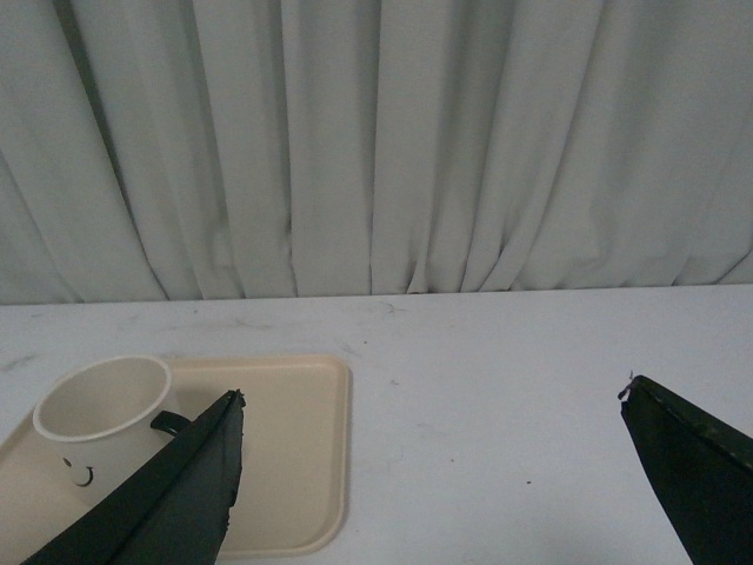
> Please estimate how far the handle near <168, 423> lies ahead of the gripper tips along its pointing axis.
~16.7 centimetres
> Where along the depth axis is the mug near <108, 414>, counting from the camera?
~39.5 centimetres
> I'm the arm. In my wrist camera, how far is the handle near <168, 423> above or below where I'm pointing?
down by 18.4 centimetres
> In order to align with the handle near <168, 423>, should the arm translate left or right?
left
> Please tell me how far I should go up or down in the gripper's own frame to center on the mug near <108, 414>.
down by 22.1 centimetres
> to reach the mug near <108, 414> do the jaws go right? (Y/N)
N
